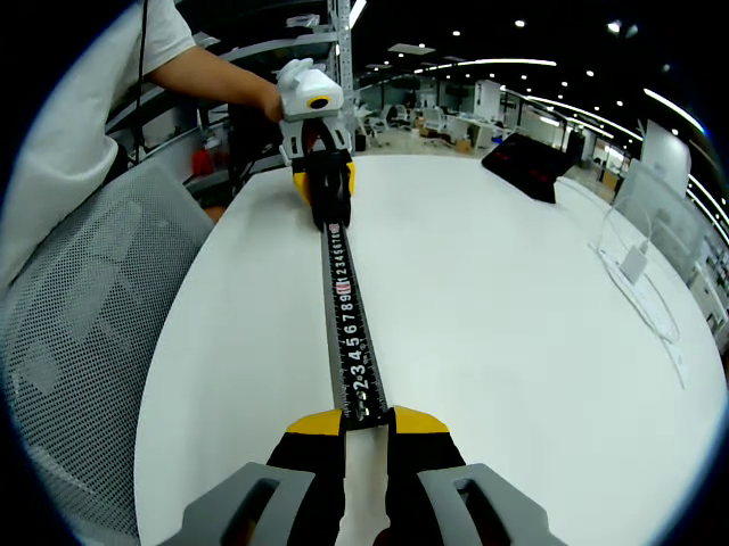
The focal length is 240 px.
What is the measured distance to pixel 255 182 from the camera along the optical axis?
43.9 centimetres

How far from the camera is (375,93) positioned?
4.033m

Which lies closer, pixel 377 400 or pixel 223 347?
pixel 377 400

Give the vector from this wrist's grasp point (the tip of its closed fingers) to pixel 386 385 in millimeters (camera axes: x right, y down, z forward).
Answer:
(7, -3, 14)

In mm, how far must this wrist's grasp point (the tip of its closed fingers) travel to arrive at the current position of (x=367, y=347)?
33

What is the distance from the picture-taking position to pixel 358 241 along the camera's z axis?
0.249 meters

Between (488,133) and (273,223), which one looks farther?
(488,133)

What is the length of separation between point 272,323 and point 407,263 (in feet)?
0.426

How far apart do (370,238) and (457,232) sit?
0.102 m

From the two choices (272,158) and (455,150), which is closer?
(272,158)

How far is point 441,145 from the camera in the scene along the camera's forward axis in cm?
349.3

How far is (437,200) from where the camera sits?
32.7 cm

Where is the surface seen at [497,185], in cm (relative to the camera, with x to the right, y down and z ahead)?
(25.5, -20.5, 39.6)

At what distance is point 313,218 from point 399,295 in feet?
0.481

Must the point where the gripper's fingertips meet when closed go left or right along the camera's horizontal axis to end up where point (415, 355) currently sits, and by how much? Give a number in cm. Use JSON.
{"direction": "right", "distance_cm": 2.7}

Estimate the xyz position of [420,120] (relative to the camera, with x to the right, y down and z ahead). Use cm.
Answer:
(106.3, -342.6, 390.1)

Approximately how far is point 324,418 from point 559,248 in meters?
0.338

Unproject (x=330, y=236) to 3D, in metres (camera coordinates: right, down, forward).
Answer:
(-0.037, -0.054, 0.236)

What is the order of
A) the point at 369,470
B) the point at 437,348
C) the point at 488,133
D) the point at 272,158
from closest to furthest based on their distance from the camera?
the point at 369,470 < the point at 437,348 < the point at 272,158 < the point at 488,133

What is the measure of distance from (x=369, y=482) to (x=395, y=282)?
15.3 cm

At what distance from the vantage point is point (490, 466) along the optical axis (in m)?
0.096

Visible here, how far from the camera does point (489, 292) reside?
193 mm

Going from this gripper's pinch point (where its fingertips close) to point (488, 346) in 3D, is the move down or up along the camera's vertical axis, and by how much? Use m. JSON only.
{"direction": "up", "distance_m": 0.021}

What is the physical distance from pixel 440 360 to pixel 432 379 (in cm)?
1.6

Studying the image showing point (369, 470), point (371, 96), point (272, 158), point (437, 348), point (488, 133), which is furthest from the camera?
point (371, 96)

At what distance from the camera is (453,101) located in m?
4.063

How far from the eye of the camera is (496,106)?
3559 millimetres
